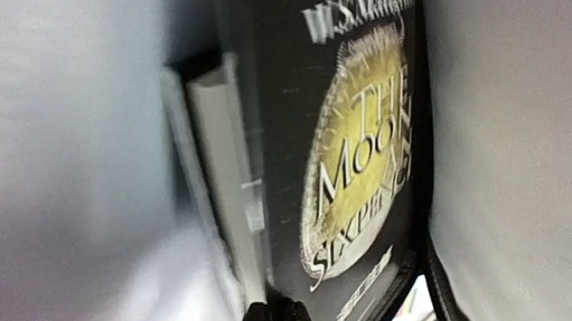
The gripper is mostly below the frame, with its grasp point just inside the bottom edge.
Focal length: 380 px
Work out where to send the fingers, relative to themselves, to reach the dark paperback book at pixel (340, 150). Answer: 2 cm to the right, 3 cm up, 3 cm forward
